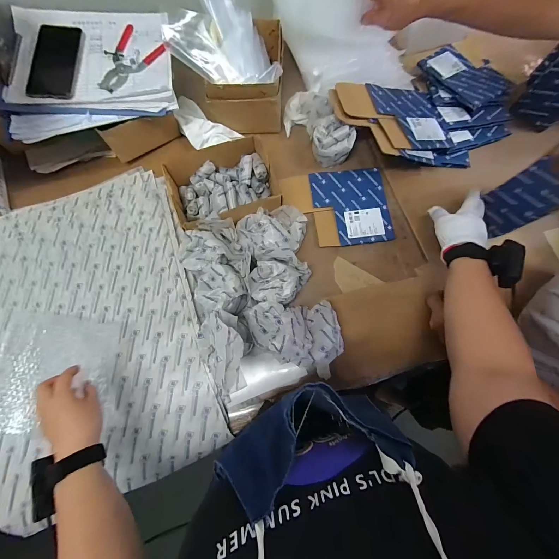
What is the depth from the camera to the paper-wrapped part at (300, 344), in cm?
49.1
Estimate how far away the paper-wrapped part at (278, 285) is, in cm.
51.0
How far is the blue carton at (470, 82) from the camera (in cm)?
61.8
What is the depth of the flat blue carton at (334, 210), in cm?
57.5
